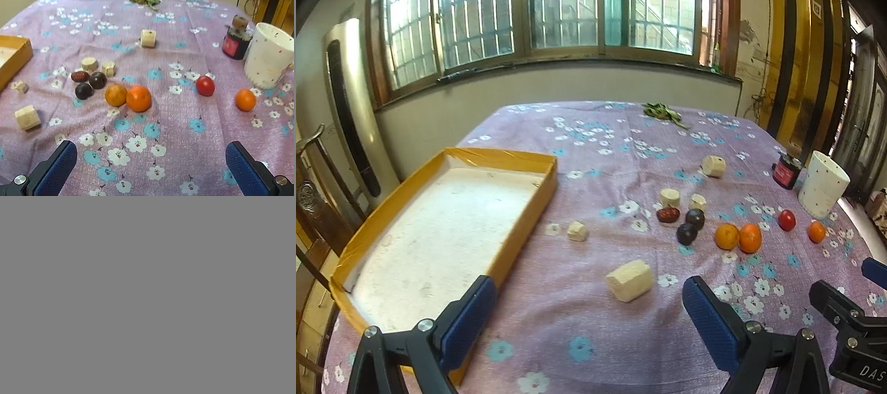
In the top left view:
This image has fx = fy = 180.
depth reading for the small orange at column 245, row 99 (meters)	0.243
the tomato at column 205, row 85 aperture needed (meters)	0.032
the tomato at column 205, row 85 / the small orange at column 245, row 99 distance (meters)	0.067
